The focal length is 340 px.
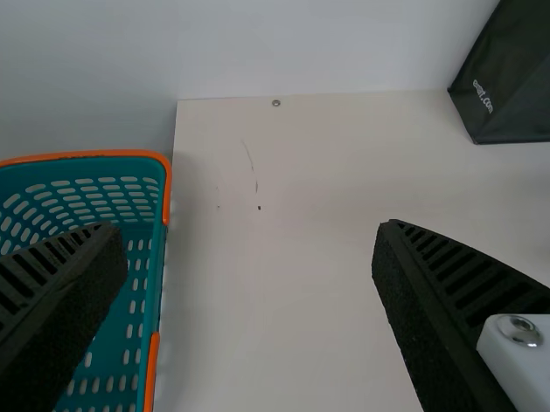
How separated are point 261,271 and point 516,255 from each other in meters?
0.346

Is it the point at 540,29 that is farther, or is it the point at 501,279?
the point at 540,29

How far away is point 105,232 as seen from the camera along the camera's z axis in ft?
0.341

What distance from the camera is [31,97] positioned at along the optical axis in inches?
22.08

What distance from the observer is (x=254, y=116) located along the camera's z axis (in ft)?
1.894

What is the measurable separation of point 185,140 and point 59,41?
226 mm

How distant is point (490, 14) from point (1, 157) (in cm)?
91.3

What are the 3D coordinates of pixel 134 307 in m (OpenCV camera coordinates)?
(-0.228, 0.165, 0.552)

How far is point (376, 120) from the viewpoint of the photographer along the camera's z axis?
579 mm

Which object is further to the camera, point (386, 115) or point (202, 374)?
point (386, 115)

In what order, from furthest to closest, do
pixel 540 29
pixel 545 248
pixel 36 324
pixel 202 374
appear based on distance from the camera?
pixel 545 248 → pixel 540 29 → pixel 202 374 → pixel 36 324

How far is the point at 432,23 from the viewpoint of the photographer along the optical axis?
0.518 metres

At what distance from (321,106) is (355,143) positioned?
9.6cm

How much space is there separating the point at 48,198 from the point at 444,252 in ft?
1.916

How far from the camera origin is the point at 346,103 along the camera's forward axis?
59.8 centimetres

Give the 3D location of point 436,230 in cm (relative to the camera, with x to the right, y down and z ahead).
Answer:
(22.8, 3.4, 48.0)

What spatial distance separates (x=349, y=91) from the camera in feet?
2.010

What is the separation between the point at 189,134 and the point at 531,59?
497 millimetres

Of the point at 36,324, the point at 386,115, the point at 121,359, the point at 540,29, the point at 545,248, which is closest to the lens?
the point at 36,324

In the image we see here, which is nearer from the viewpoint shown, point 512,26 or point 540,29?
point 540,29

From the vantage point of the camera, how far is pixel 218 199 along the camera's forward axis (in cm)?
49.5

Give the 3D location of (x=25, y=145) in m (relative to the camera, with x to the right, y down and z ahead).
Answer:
(-0.480, -0.117, 0.647)

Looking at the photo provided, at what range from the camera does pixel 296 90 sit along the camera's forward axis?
0.602 meters
